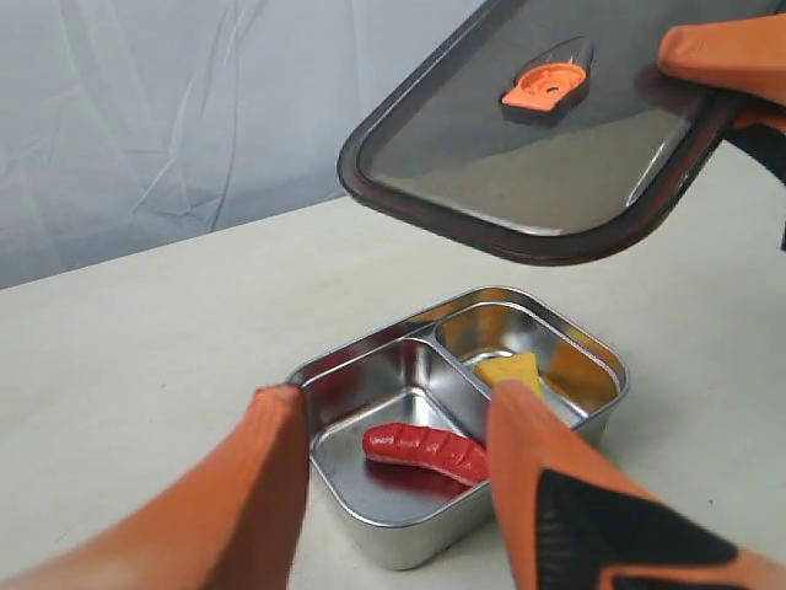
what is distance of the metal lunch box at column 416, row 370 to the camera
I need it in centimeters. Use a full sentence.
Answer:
The estimated depth of the metal lunch box at column 416, row 370 from the camera is 48.3 centimetres.
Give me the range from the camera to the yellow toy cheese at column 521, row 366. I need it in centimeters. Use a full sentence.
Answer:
Looking through the camera, the yellow toy cheese at column 521, row 366 is about 46.2 centimetres away.
